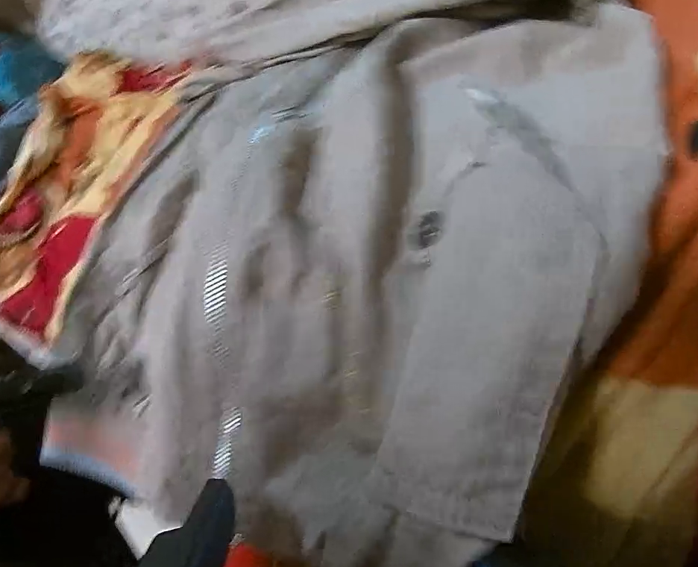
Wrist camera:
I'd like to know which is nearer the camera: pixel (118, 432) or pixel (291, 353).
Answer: pixel (291, 353)
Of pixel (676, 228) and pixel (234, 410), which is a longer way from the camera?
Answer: pixel (234, 410)
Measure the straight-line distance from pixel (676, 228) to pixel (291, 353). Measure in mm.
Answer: 155 mm
